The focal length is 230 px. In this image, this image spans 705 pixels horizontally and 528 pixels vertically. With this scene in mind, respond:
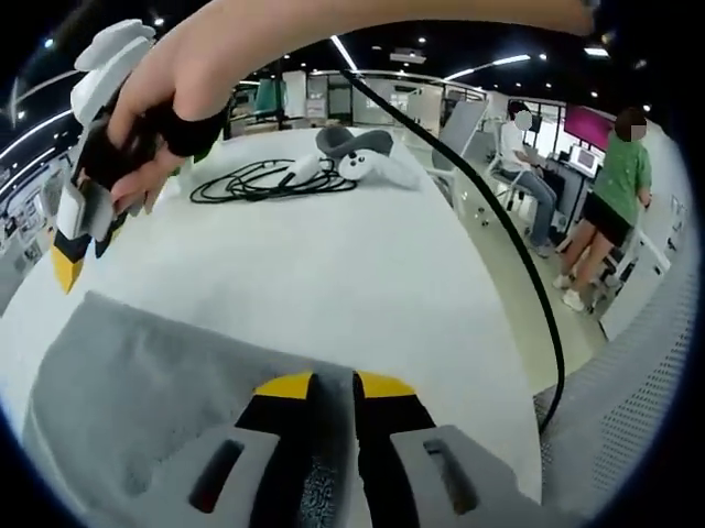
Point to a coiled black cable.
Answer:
(264, 182)

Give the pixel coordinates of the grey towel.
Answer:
[143,385]

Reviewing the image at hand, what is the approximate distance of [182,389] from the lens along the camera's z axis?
106mm

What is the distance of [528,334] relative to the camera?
1046mm

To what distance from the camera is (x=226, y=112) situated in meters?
0.100

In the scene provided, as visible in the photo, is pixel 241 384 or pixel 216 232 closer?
pixel 241 384

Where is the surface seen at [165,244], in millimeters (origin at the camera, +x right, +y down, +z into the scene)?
(-234, -31, 238)

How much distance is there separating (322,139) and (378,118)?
5.425 metres

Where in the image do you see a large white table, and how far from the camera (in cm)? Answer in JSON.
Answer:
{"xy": [331, 264], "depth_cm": 20.6}

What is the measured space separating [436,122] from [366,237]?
5998 mm

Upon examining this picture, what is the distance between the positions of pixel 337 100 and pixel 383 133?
568.8 centimetres

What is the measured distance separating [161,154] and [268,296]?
132mm

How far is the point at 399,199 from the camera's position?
0.325 meters

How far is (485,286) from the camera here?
7.18 inches

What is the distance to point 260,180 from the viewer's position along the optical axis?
1.319 ft

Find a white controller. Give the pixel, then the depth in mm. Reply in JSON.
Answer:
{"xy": [358, 165], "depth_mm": 351}

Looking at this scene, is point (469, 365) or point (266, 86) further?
point (266, 86)

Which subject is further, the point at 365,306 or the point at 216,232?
the point at 216,232

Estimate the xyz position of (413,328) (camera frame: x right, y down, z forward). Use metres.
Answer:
(0.047, 0.041, 0.152)

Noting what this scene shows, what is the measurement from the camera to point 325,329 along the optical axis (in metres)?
0.152

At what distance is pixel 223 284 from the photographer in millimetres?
183
